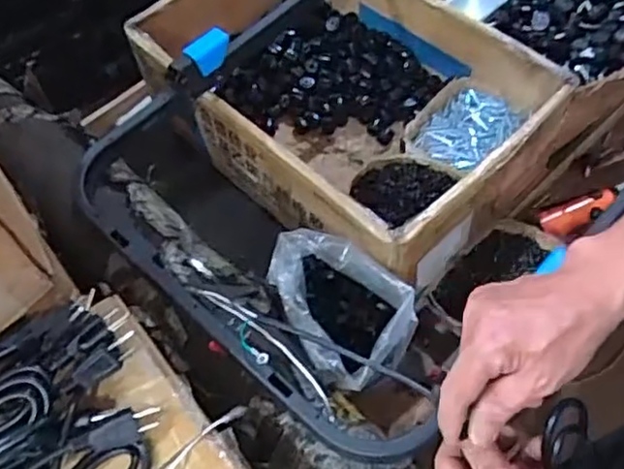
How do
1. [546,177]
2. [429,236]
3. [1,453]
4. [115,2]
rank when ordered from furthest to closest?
[115,2] > [546,177] > [429,236] > [1,453]

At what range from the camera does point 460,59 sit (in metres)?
0.956

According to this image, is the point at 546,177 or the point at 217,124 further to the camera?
the point at 546,177

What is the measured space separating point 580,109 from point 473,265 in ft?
0.864

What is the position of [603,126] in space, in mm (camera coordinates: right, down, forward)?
(437, -162, 1002)

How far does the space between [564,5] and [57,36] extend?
1.369 m

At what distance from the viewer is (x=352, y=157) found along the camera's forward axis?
1.006 m

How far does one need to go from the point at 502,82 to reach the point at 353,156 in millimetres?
237

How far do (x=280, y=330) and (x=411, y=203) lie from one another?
0.304 meters

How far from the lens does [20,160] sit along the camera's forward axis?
826 mm

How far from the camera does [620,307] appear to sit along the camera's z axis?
1.502ft

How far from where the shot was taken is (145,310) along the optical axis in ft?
2.262

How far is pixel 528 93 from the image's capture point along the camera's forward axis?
0.883 meters

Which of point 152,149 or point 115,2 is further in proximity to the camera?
point 115,2

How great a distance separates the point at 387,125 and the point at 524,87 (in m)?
0.220

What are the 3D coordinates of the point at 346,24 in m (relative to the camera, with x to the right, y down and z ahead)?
(0.056, -0.343, 1.092)

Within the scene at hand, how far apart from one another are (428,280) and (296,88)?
38.2 cm

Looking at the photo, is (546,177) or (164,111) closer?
(164,111)

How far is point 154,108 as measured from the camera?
0.783m

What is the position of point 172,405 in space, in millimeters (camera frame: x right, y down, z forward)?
(-113, 139, 543)

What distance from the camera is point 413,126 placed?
0.932 m

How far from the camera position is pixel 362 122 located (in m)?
1.031

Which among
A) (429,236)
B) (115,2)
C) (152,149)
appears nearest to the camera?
(429,236)
